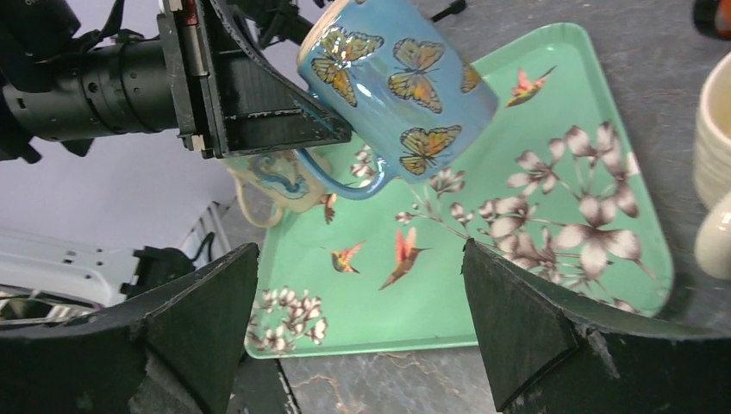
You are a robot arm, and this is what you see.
Query: If someone blew on the cream mug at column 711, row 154 from the side facing away from the middle of the photo, which way would it drift in the image, right or left?
Result: left
Query: If the cream mug were spun around to face directly away from the glossy handle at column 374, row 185, which side of the picture would it be facing, right or left?
Result: right
